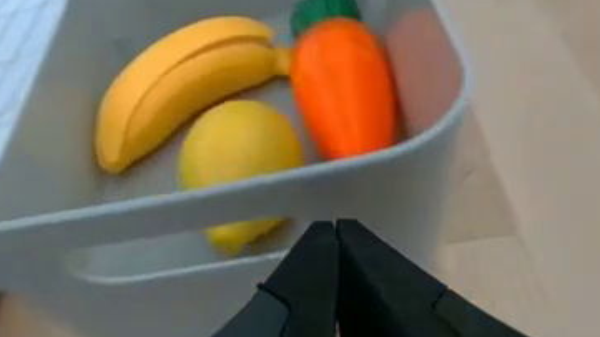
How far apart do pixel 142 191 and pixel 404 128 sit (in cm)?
11.2

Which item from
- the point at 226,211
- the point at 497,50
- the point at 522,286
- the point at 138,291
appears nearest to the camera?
the point at 226,211

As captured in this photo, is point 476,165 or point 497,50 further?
point 497,50

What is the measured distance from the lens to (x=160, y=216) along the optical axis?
0.402 feet

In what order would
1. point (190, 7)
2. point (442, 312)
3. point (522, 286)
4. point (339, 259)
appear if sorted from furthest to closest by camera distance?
point (190, 7), point (522, 286), point (339, 259), point (442, 312)

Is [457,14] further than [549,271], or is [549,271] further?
[457,14]

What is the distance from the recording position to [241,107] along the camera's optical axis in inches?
8.10

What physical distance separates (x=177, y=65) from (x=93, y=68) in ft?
0.143

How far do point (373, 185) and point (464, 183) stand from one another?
0.100m

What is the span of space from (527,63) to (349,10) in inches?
3.41

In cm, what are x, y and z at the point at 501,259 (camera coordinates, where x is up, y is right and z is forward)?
(-3.0, 6.7, 18.1)

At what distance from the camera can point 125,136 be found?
22.5 centimetres

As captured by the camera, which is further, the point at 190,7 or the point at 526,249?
the point at 190,7

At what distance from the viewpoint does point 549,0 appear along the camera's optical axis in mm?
282

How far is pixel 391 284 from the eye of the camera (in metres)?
0.075

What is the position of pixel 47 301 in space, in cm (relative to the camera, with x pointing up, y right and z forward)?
(-3.8, -7.2, 15.0)

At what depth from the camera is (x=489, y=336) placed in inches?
2.45

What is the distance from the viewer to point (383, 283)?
0.076 meters

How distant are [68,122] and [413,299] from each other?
0.608 ft

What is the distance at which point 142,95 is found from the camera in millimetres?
228

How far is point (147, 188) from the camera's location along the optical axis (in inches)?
8.91

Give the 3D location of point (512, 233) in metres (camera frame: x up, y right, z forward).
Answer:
(-0.022, 0.073, 0.187)

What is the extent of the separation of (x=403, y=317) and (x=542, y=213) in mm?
144
